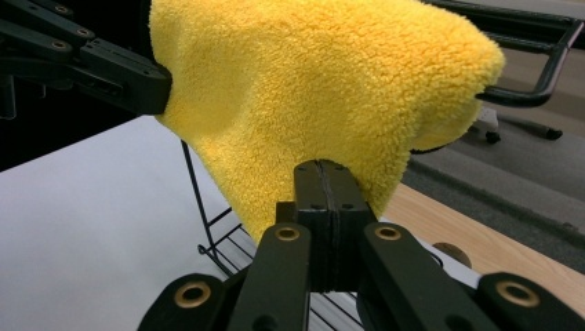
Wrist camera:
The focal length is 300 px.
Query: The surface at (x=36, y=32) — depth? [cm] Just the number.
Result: 14.1
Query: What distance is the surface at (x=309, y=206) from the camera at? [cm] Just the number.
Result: 7.6
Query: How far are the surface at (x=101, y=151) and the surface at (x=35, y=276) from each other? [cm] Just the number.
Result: 22.3
